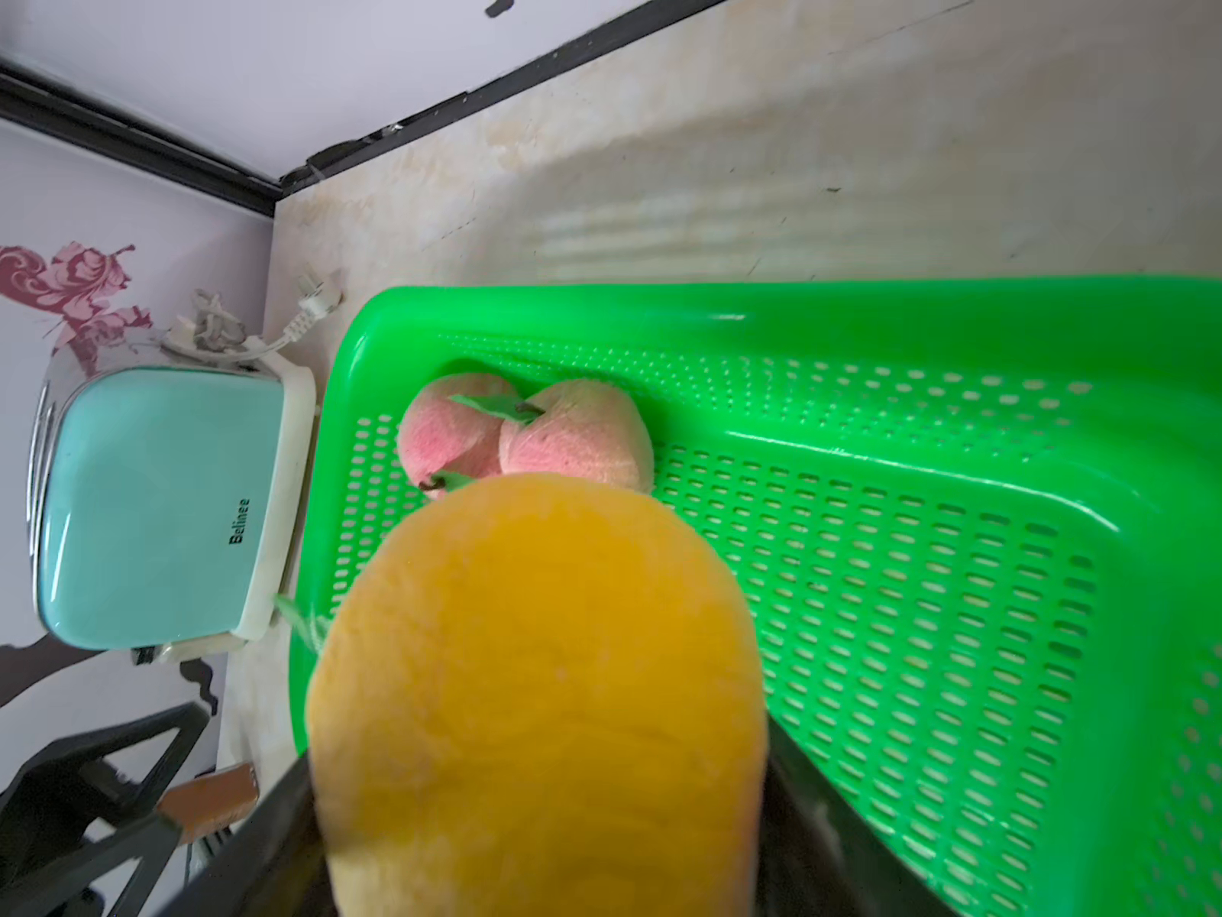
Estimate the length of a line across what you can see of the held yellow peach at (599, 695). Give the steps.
Real size: about 6.6 cm
Endpoints: (308, 695), (763, 695)
Size in pixels = 763 - 308 = 455 px
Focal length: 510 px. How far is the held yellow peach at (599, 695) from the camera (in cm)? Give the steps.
Depth = focal length * real size / size in pixels = 510 * 6.6 / 455 = 7.4 cm
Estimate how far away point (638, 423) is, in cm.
23.3
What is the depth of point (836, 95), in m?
0.22
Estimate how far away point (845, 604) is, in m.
0.20
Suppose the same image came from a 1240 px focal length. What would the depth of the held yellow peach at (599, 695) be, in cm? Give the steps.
Depth = focal length * real size / size in pixels = 1240 * 6.6 / 455 = 18.0 cm
